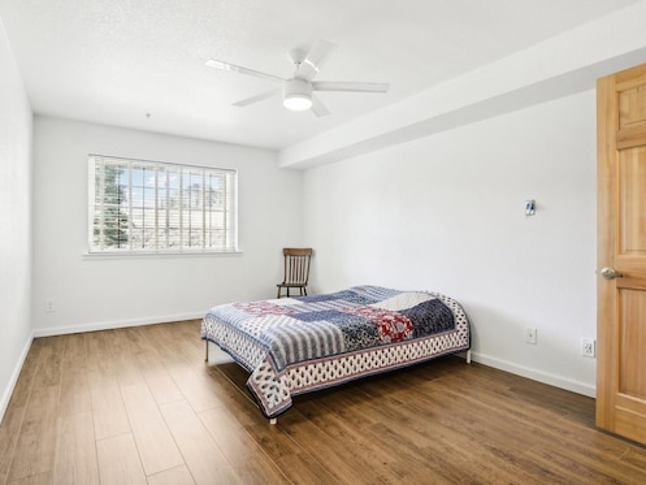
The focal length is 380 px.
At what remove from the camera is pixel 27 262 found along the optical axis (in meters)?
3.87

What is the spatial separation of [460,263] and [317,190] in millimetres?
2760

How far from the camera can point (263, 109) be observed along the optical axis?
398 cm

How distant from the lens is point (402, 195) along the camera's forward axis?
4.30 m

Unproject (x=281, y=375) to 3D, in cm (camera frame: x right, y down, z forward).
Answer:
(-26, 84, 241)

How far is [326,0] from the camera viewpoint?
2172 mm

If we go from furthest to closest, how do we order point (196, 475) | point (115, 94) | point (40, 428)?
1. point (115, 94)
2. point (40, 428)
3. point (196, 475)

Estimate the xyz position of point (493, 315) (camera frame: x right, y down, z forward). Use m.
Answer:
(1.54, 0.66, 3.39)

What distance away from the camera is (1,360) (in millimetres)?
2489

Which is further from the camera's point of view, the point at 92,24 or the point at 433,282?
the point at 433,282

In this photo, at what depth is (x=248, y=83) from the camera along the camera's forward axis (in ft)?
10.8

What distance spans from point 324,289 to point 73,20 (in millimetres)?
4130

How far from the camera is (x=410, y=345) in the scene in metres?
3.09

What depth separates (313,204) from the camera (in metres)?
5.90

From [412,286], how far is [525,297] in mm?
1237

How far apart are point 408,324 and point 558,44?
227 centimetres

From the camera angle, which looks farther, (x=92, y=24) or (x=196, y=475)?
(x=92, y=24)

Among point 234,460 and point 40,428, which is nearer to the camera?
point 234,460

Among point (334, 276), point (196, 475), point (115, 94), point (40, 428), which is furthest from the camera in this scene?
point (334, 276)

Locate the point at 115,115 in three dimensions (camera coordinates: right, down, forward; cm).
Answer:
(-228, -140, 423)

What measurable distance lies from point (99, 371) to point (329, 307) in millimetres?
2027

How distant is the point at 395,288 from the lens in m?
4.37

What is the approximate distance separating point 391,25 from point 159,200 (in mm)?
3802
